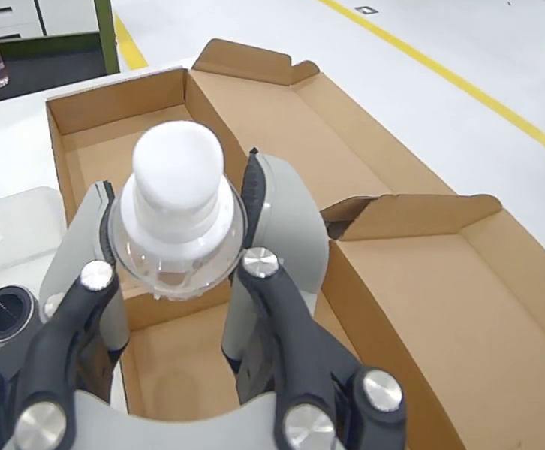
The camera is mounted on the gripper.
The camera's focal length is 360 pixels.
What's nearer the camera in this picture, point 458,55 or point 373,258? point 373,258
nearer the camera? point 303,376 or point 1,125 Closer: point 303,376
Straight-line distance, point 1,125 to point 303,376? My estimate is 62.1 cm.
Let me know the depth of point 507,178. Depth: 148.4 cm.
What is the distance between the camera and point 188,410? Estimated at 31.7 cm.
